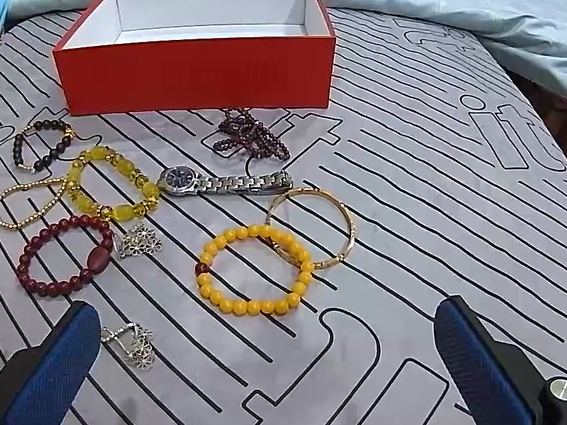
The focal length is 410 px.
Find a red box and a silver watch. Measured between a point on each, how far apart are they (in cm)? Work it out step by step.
Red box: pixel (212, 41), depth ≈ 29.1 cm
Silver watch: pixel (179, 179), depth ≈ 27.6 cm
Gap in the image plane ≈ 10.4 cm
Depth gap = 29.1 - 27.6 = 1.5 cm
Distance = √(gap in the image plane² + depth gap²) = √(10.4² + 1.5²) = 10.5 cm
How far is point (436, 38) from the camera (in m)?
0.457
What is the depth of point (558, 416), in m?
0.056
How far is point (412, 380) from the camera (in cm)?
18.6
